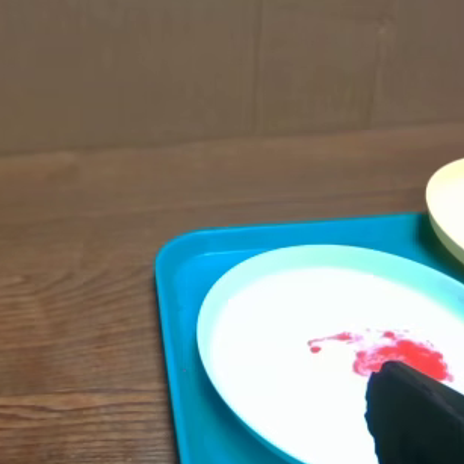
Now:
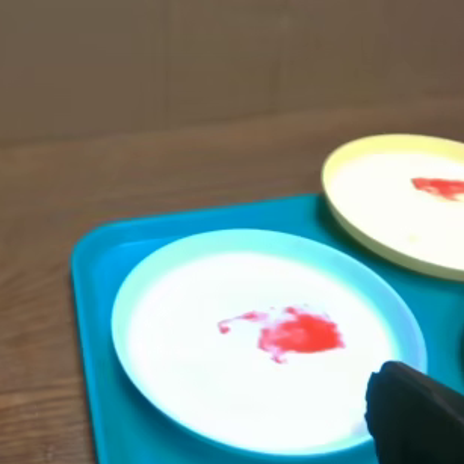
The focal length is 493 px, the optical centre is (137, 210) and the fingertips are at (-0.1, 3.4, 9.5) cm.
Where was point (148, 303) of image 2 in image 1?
[232, 314]
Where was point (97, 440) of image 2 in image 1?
[180, 449]
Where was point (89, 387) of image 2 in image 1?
[173, 394]
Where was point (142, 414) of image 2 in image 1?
[228, 429]
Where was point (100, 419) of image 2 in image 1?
[183, 428]
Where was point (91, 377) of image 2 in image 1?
[174, 384]
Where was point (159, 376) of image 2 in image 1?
[242, 391]
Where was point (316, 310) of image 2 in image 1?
[419, 337]
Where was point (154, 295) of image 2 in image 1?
[239, 307]
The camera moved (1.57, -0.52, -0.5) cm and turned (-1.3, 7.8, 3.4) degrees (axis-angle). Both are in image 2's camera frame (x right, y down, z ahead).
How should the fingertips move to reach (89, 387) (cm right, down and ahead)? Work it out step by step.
Same point in image 1: (173, 394)
Lens distortion: small
Without the rotation = (173, 394) rotated by (1.3, -7.8, -3.4) degrees = (116, 381)
Shift in x = 116 - 89 = 27 px
Pixels from centre = 116 - 137 = -21 px
Depth = (focal length * move right - pixels from centre * move ahead) / shift = (493 * 1.57 - (-21) * (-0.5)) / 27 = (774.01 - 10.5) / 27 = 763.51 / 27 = 28.3 cm
Right of the camera = (x - centre x) * depth / focal length = (89 - 137) * 28.3 / 493 = -2.8 cm
Down from the camera = (y - centre y) * depth / focal length = (387 - 210) * 28.3 / 493 = 10.2 cm
Offset = (right, down, depth) - fingertips = (-2.8, 10.2, 28.3) - (-0.1, 3.4, 9.5) = (-2.7, 6.8, 18.8) cm
Would the fingertips close on that exact spot? no
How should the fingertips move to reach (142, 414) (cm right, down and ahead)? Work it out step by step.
Same point in image 1: (228, 429)
Lens distortion: small
Without the rotation = (228, 429) rotated by (1.3, -7.8, -3.4) degrees = (171, 408)
Shift in x = 171 - 142 = 29 px
Pixels from centre = 171 - 137 = 34 px
Depth = (focal length * move right - pixels from centre * move ahead) / shift = (493 * 1.57 - 34 * (-0.5)) / 29 = (774.01 - (-17)) / 29 = 791.01 / 29 = 27.3 cm
Right of the camera = (x - centre x) * depth / focal length = (142 - 137) * 27.3 / 493 = 0.3 cm
Down from the camera = (y - centre y) * depth / focal length = (414 - 210) * 27.3 / 493 = 11.3 cm
Offset = (right, down, depth) - fingertips = (0.3, 11.3, 27.3) - (-0.1, 3.4, 9.5) = (0.4, 7.9, 17.8) cm
Would the fingertips close on that exact spot? no
